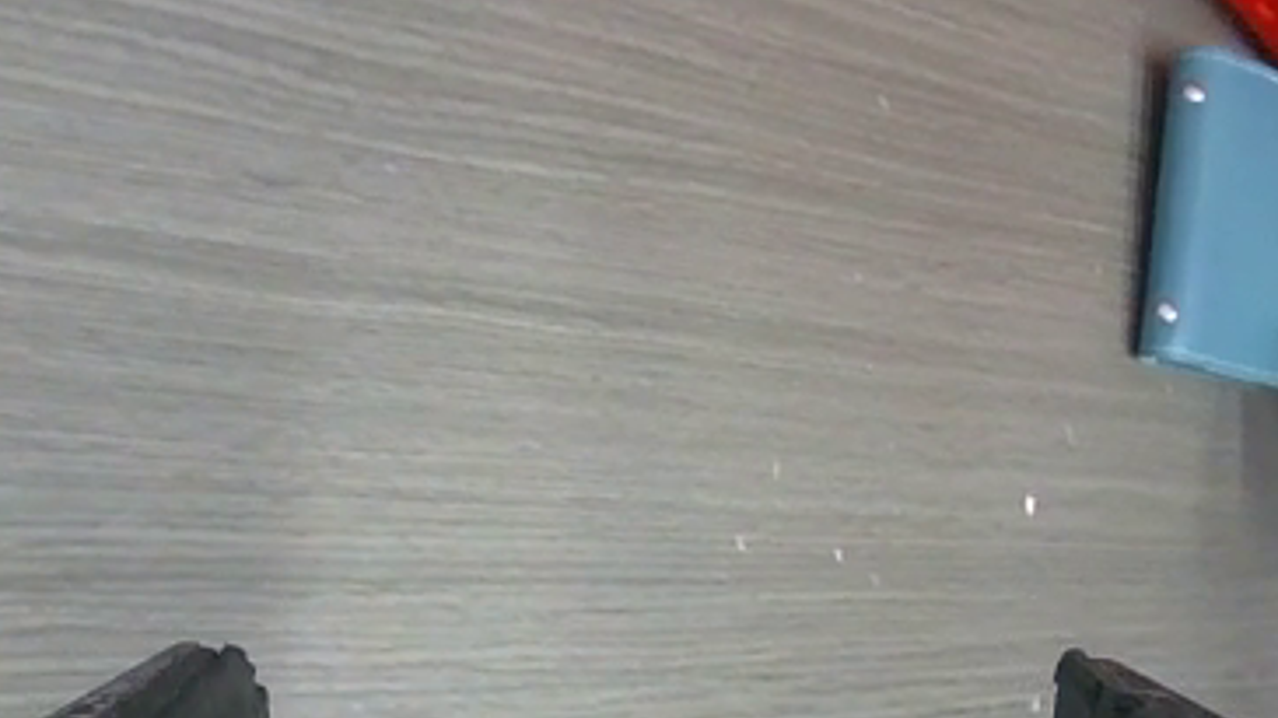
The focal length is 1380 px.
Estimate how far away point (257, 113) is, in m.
0.288
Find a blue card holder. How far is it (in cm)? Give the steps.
Position in the image: (1255, 141)
Edges: (1227, 377), (1266, 68)
Apparent span = sqrt((1266 - 1227)**2 + (377 - 68)**2) = 311 px
Actual span ~ 10.5 cm
Distance = focal length * actual span / apparent span = 1380 * 10.5 / 311 = 46.6 cm
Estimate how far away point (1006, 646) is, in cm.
42.1
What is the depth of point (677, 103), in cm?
35.0
